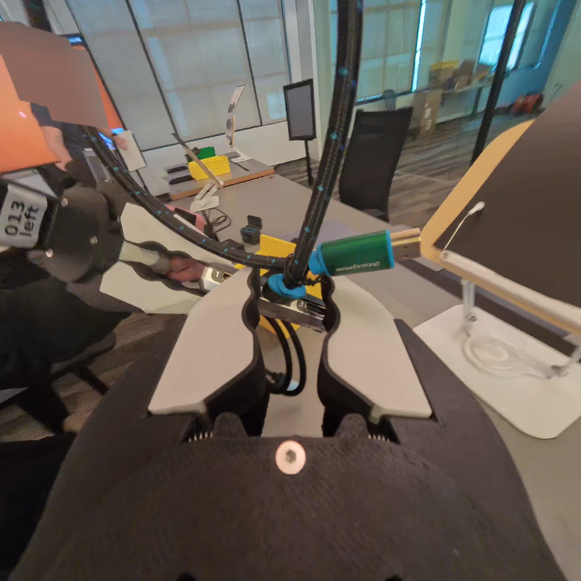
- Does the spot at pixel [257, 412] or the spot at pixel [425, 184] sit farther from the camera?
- The spot at pixel [425, 184].
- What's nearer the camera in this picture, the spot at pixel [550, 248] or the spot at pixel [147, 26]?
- The spot at pixel [550, 248].
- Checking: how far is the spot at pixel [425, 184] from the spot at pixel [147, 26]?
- 443.6 centimetres.
